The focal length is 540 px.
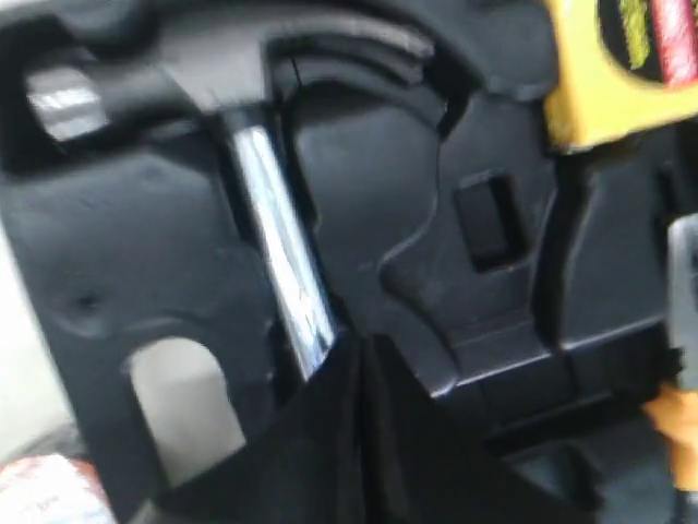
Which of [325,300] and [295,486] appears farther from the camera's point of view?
[325,300]

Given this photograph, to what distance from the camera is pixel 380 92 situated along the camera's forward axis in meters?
0.150

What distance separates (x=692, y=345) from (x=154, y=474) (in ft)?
0.506

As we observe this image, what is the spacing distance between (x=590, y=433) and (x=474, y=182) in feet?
0.276

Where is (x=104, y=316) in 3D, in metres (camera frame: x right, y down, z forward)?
(-0.059, 0.018, 0.131)

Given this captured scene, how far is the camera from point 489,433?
0.167 meters

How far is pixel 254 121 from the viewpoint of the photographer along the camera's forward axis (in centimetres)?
13.4

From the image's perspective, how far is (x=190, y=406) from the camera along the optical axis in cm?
16.0

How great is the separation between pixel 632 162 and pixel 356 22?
0.272 ft

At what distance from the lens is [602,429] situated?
165mm

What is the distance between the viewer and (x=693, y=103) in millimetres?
143

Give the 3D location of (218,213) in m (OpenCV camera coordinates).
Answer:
(-0.032, -0.007, 0.132)

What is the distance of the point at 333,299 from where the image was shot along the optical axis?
0.473 feet

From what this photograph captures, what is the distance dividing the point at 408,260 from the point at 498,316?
3.3 cm

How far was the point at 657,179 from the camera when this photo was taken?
0.157 metres

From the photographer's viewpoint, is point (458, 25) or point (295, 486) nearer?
point (295, 486)

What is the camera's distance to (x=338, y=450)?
0.071 m

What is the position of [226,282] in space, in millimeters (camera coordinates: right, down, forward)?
(-30, 10, 134)

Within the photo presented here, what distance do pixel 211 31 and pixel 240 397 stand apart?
9.1cm

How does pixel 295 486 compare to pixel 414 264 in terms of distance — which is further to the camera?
pixel 414 264

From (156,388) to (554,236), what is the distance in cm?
12.2
